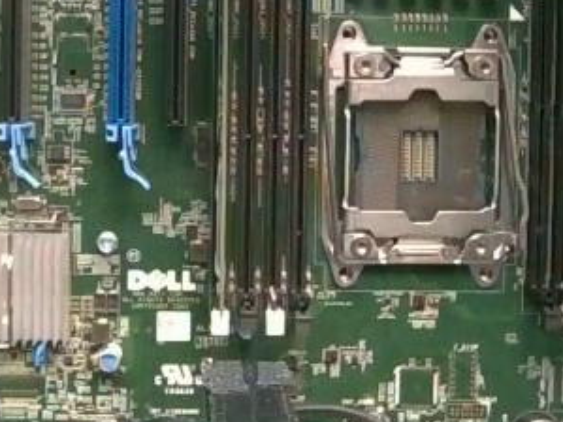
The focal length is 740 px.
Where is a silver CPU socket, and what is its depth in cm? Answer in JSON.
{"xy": [420, 147], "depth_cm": 29.0}
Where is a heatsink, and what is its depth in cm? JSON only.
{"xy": [10, 289], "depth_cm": 28.0}
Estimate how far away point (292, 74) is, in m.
0.288
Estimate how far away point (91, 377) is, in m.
0.290
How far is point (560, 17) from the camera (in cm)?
29.0
